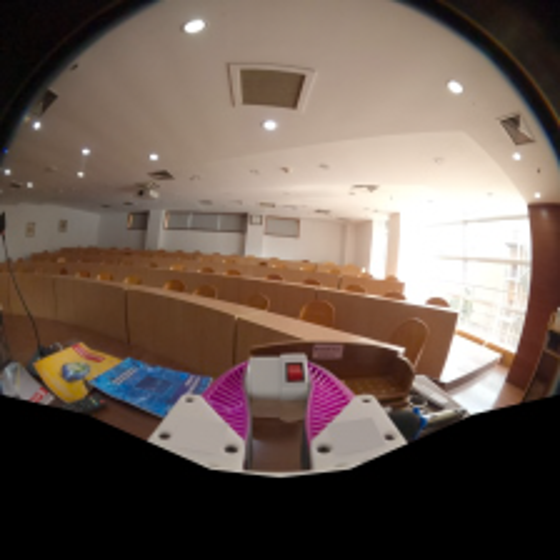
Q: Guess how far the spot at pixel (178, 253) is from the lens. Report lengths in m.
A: 5.59 metres.
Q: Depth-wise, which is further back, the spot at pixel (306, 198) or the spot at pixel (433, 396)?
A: The spot at pixel (306, 198).
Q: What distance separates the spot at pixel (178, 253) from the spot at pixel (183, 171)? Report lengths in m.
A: 3.24 metres.
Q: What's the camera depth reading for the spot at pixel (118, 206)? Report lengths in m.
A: 4.95 metres.
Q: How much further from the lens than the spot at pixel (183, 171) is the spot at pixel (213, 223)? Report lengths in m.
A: 3.81 metres.
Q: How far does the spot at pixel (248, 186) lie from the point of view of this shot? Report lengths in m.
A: 3.69 metres.
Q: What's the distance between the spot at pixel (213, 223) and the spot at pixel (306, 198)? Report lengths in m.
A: 3.49 metres.
